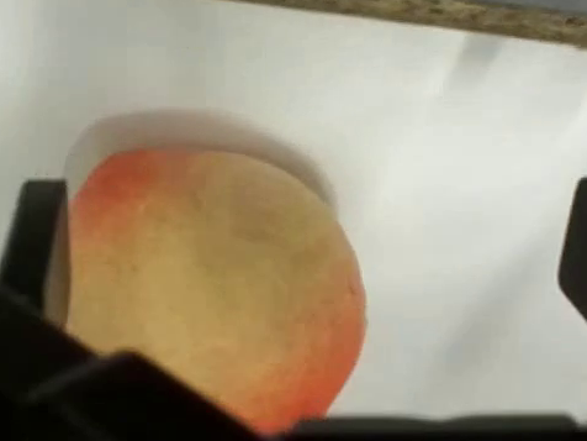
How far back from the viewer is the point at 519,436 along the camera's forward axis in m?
0.10

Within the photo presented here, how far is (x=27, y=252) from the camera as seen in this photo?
0.410 feet

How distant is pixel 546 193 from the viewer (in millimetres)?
245

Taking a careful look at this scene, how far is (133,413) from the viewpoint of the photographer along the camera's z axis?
0.283ft

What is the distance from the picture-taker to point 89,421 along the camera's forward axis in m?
0.09

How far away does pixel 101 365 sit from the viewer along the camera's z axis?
0.09 m
